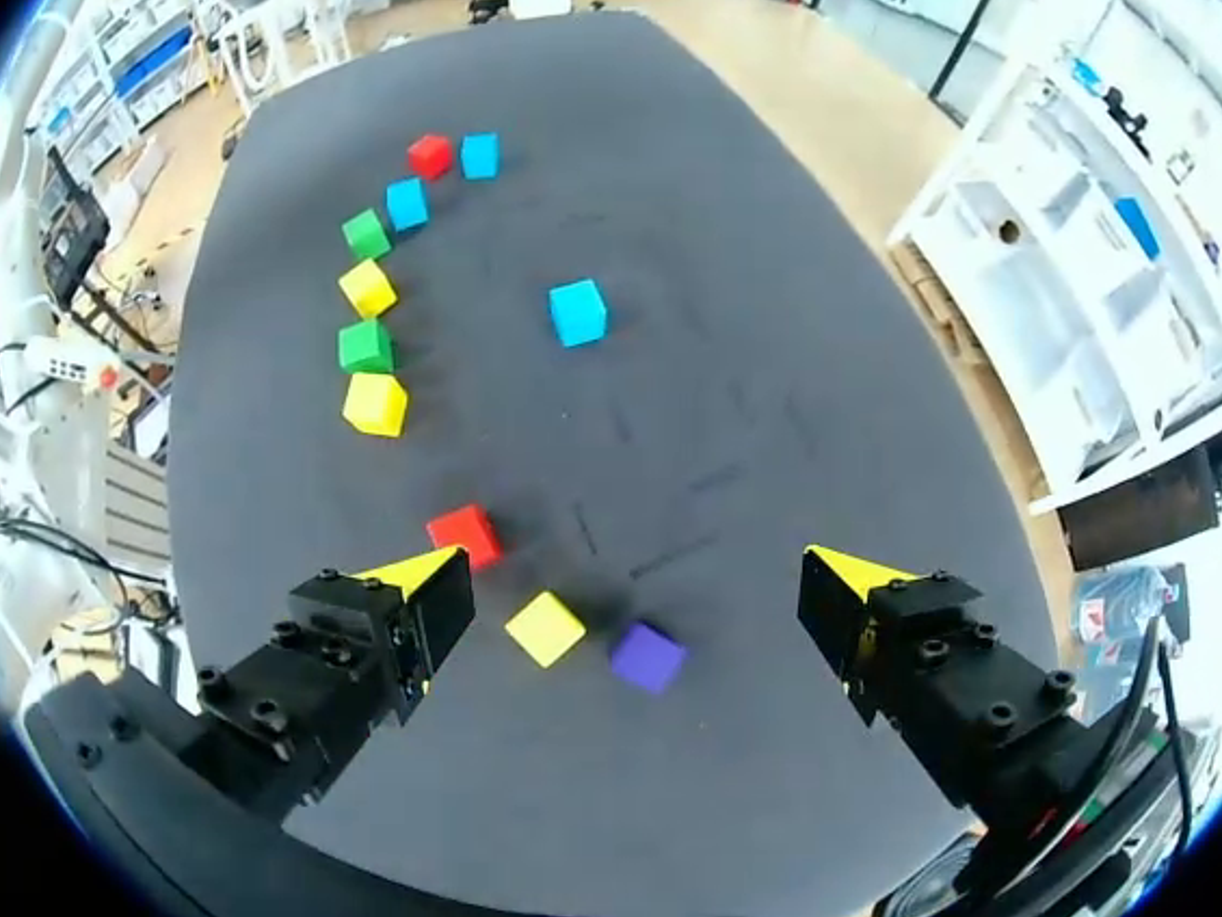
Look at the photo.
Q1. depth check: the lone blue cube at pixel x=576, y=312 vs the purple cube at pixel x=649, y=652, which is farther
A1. the lone blue cube

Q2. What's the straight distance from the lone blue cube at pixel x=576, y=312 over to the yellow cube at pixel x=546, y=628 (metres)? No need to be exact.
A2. Looks like 0.19 metres.

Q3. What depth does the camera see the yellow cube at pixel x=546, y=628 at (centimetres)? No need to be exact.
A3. Close to 21 centimetres.

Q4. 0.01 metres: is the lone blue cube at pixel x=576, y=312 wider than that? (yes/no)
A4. Yes.

